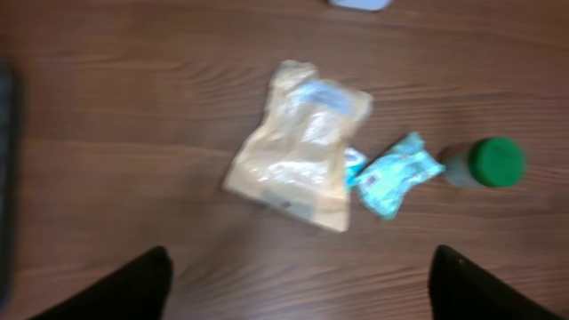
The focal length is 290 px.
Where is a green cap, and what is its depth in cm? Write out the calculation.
Pixel: (496, 158)
Endpoints: (468, 162), (524, 162)
Span in the image = 524 - 468 = 56 px
True span ≈ 7.3 cm
Depth = focal length × true span / span in the image = 290 × 7.3 / 56 = 37.8 cm
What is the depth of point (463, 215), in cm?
45.1
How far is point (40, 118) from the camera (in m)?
0.381
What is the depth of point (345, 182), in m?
0.378
